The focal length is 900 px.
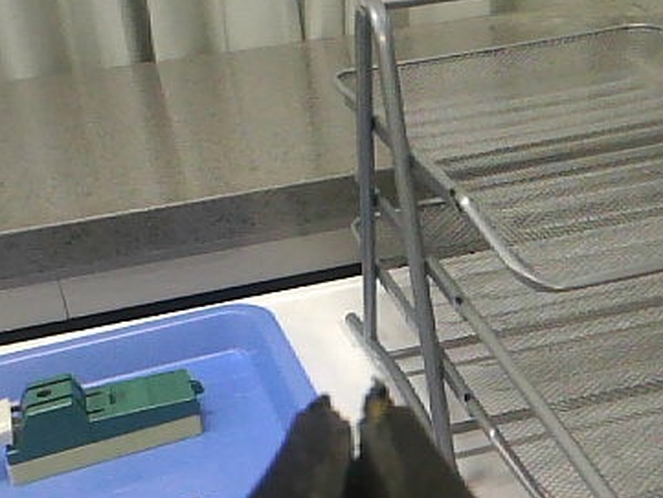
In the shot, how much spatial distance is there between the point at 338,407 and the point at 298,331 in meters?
0.11

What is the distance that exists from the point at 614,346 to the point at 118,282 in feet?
1.30

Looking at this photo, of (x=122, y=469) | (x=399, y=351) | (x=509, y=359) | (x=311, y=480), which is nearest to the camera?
(x=311, y=480)

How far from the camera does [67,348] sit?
66.0 centimetres

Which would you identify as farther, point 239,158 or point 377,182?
point 239,158

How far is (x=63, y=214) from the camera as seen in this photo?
736 millimetres

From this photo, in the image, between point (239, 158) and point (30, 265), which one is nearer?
point (30, 265)

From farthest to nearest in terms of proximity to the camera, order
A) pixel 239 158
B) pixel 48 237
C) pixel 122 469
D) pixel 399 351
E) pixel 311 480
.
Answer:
pixel 239 158 → pixel 48 237 → pixel 399 351 → pixel 122 469 → pixel 311 480

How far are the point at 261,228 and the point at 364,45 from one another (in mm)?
275

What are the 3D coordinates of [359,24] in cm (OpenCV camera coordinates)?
(1.5, -12.4, 50.2)

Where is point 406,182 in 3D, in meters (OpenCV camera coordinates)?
(0.040, -0.035, 0.477)

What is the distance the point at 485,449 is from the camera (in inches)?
21.65

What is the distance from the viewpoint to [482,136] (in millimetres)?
595

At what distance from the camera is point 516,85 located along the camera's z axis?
70.3 cm

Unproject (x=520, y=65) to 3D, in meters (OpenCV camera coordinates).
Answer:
(0.148, -0.144, 0.705)

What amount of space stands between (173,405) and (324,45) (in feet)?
2.65

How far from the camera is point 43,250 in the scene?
2.365 feet

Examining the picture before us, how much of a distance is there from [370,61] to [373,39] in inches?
1.93

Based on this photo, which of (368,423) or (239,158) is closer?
(368,423)

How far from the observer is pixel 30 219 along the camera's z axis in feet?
2.39

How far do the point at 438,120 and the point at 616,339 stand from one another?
195 mm

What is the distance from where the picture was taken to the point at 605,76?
0.70 metres

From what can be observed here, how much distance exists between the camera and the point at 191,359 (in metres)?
0.68
